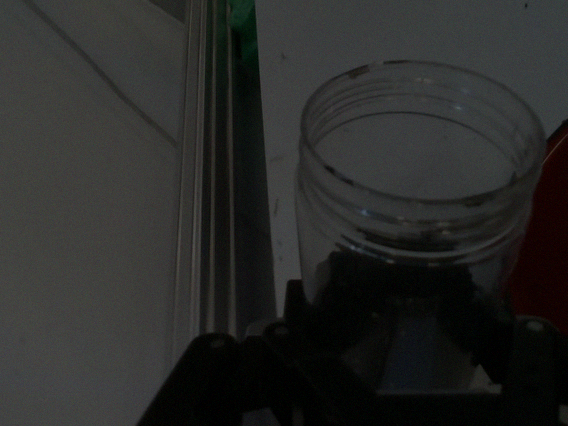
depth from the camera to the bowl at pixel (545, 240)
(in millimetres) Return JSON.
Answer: {"estimate_mm": 251}
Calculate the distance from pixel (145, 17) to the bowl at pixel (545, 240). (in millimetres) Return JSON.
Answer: {"estimate_mm": 776}
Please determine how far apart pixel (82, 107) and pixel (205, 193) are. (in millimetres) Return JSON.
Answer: {"estimate_mm": 203}
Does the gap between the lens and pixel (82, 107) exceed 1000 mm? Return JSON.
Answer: {"estimate": false}
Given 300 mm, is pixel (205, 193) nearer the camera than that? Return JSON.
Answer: {"estimate": false}
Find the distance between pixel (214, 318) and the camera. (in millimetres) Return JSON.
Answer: {"estimate_mm": 565}
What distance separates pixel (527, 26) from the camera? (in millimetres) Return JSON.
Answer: {"estimate_mm": 359}
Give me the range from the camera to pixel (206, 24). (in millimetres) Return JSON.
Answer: {"estimate_mm": 852}
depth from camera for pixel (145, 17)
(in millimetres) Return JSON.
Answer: {"estimate_mm": 866}
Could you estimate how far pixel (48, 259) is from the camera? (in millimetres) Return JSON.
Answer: {"estimate_mm": 570}
